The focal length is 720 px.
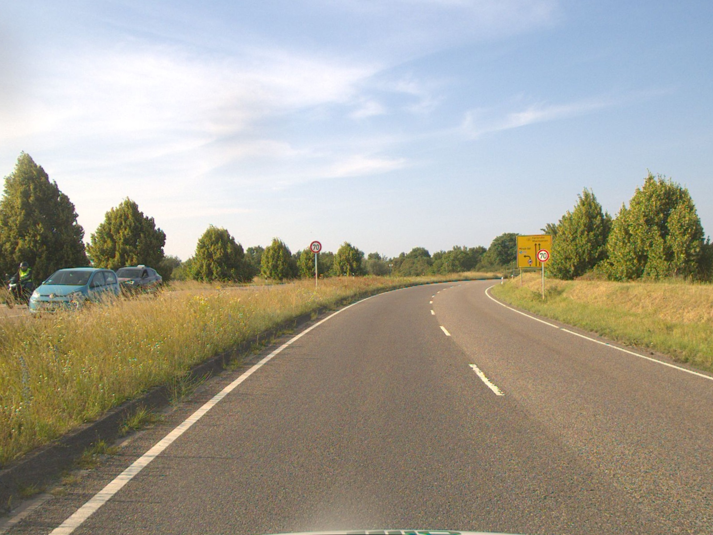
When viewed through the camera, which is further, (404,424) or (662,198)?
(662,198)

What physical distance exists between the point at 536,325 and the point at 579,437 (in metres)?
15.6

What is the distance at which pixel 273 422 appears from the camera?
739 cm

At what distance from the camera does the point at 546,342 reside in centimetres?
1677

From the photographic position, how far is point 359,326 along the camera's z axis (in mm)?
20872

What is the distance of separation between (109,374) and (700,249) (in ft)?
94.3

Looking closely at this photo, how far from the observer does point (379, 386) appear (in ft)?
32.5

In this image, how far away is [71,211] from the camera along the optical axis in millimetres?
53424

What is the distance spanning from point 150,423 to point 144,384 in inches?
48.8

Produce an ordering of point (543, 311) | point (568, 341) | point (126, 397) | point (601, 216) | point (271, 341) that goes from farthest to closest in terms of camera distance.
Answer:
point (601, 216)
point (543, 311)
point (568, 341)
point (271, 341)
point (126, 397)

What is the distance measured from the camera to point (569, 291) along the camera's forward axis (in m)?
32.4

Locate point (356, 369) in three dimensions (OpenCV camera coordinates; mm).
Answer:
(-3, 1571, 11599)

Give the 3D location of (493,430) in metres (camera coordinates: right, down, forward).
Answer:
(1.38, 1.55, 7.18)

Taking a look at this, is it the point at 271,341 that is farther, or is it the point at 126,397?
the point at 271,341

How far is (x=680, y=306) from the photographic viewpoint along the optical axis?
1917 centimetres

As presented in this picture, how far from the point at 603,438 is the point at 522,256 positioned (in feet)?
153

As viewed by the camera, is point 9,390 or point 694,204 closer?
point 9,390

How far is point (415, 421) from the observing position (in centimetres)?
747

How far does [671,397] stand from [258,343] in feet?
24.4

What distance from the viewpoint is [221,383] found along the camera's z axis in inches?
388

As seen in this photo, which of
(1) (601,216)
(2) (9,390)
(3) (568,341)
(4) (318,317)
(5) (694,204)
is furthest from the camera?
(1) (601,216)

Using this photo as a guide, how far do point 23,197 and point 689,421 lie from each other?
51144 mm

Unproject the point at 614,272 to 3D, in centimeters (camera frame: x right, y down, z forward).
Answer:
(1190, 22, 3308)
